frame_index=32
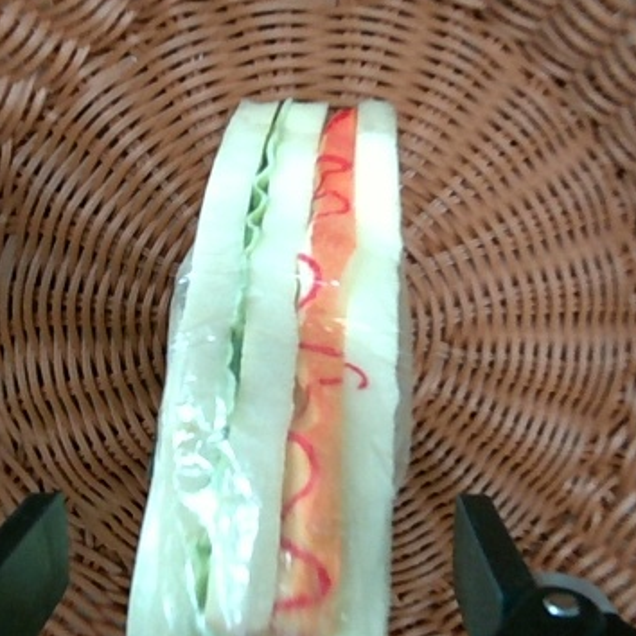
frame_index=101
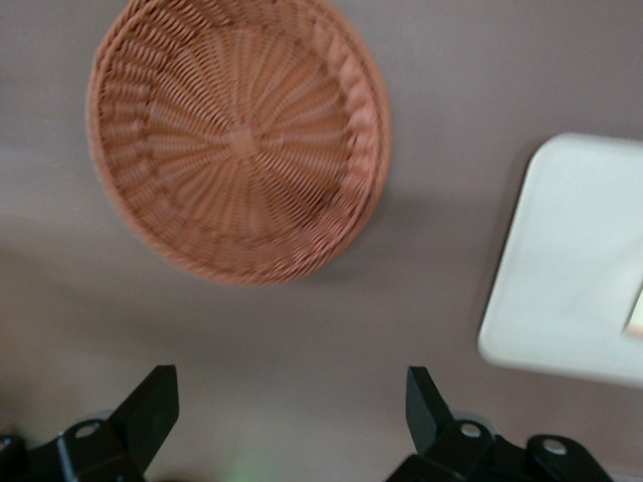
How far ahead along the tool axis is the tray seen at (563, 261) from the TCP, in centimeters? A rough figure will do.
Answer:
27 centimeters
